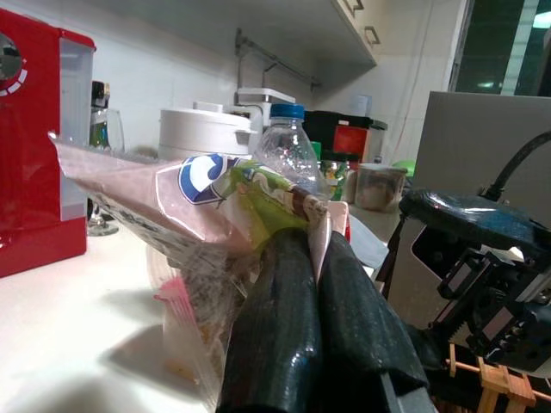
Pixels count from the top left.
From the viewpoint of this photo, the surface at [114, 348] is 0.277 m away.
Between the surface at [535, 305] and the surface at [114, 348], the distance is 0.284 m.
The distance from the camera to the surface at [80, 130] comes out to 0.435 m.
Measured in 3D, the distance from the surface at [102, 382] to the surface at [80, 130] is 0.319 m.
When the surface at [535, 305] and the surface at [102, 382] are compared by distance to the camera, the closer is the surface at [535, 305].
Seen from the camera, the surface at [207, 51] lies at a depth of 0.919 m.
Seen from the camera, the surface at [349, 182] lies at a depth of 1.005 m.
